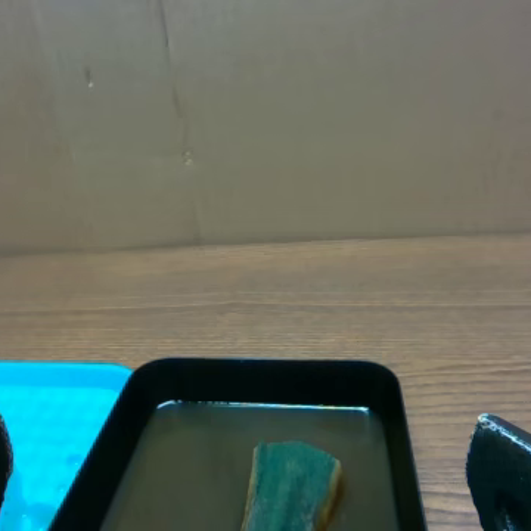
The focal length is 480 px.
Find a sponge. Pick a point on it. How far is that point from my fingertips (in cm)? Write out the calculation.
Where the fingertips would meet: at (235, 439), depth: about 9.5 cm
Sponge: at (297, 472), depth: about 27.0 cm
Forward = object depth - fingertip depth = 27.0 - 9.5 = 17.5 cm
Right of the fingertips: about 3.5 cm
Down from the fingertips: about 8.3 cm
Straight-line distance = sqrt(forward^2 + right^2 + down^2) = sqrt(17.5^2 + 3.5^2 + 8.3^2) = 19.7 cm
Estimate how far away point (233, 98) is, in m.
0.559
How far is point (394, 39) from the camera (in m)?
0.508
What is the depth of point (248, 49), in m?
0.531
